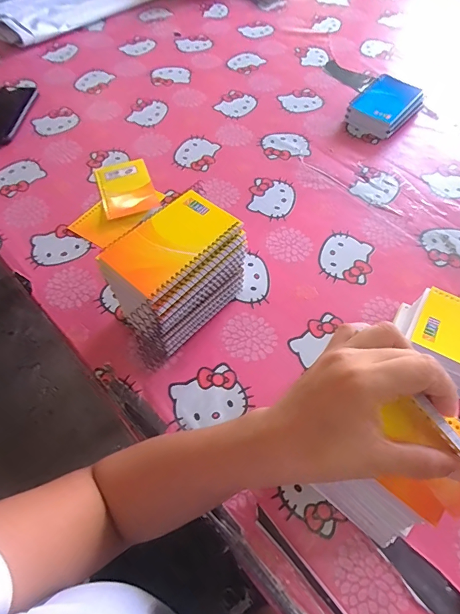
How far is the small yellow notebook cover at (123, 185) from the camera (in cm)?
59.4
